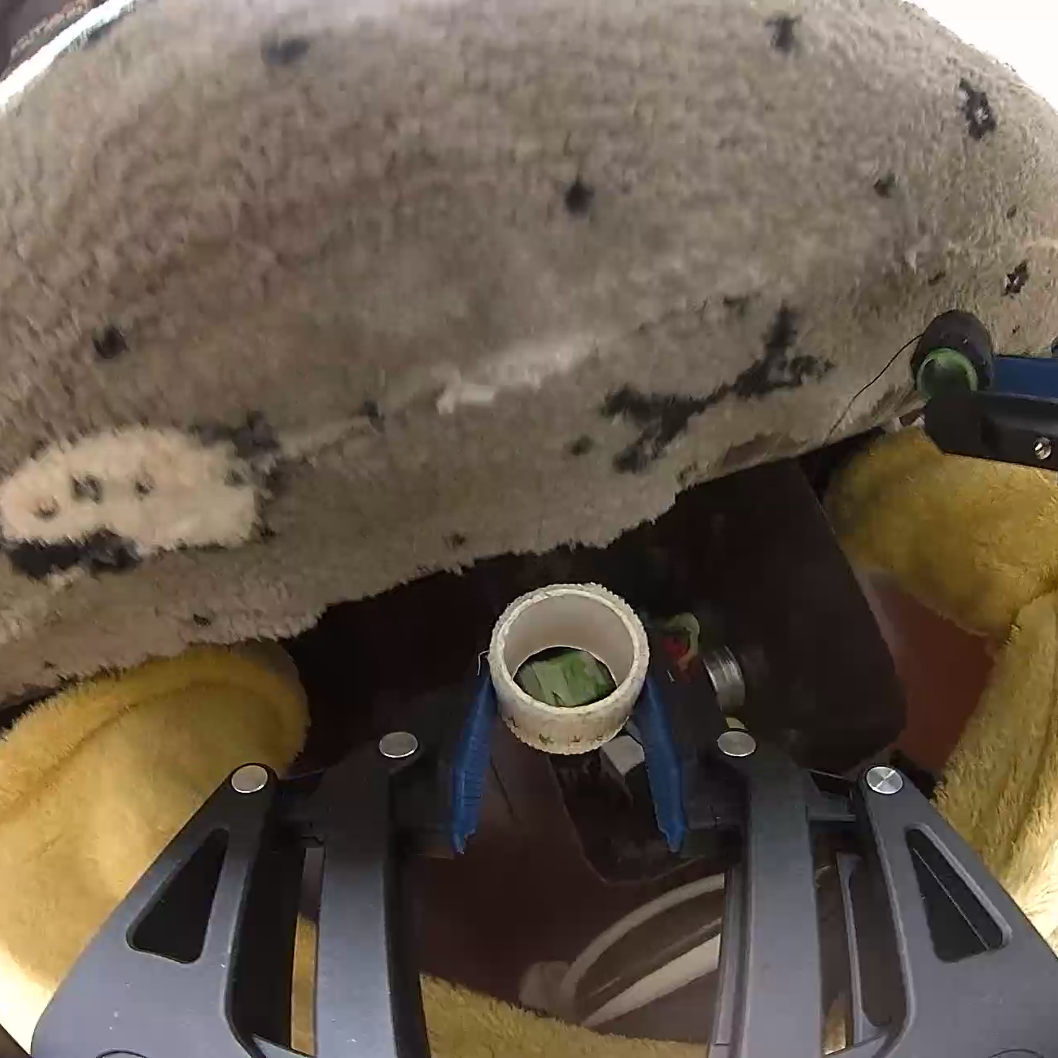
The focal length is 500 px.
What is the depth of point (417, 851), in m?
0.061
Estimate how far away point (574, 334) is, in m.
0.117
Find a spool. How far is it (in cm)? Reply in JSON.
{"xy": [588, 618], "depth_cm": 11.4}
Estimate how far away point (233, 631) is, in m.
0.153
